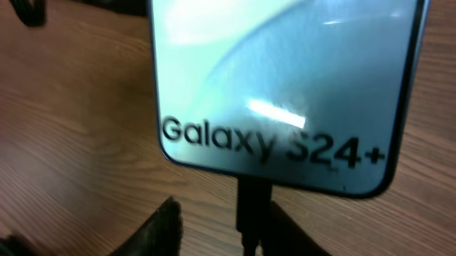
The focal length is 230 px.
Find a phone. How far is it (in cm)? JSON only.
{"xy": [283, 74], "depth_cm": 6.0}
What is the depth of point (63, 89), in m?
0.391
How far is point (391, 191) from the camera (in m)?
0.237
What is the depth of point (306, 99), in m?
0.060
